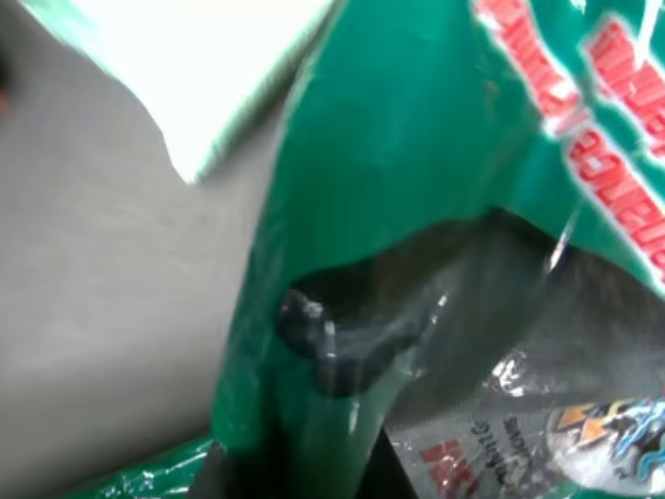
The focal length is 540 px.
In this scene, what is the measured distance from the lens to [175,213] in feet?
0.401

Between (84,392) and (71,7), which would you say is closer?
(71,7)

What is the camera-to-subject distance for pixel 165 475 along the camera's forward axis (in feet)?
0.448

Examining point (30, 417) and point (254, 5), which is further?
point (30, 417)

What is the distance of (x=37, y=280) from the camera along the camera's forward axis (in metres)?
0.124

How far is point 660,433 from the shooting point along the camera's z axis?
0.123 meters

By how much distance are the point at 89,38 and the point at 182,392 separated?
84 mm

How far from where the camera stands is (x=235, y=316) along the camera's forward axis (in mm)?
128

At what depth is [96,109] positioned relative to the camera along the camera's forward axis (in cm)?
11.6

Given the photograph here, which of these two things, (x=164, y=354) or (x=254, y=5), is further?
(x=164, y=354)

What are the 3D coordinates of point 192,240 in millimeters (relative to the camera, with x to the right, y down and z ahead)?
(-33, -2, 124)

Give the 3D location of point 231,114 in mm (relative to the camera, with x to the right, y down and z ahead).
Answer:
(-22, -29, 114)

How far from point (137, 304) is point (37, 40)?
0.062m

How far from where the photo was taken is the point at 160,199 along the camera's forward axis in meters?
0.121

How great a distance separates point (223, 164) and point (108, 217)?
0.030m

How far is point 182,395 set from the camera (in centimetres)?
13.2

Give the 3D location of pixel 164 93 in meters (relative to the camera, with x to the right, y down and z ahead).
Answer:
(-0.036, -0.033, 0.113)

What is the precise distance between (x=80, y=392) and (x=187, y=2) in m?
0.095

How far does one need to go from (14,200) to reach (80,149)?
2.0cm

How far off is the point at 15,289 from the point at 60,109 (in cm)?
4.4

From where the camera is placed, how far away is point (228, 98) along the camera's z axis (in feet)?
0.371
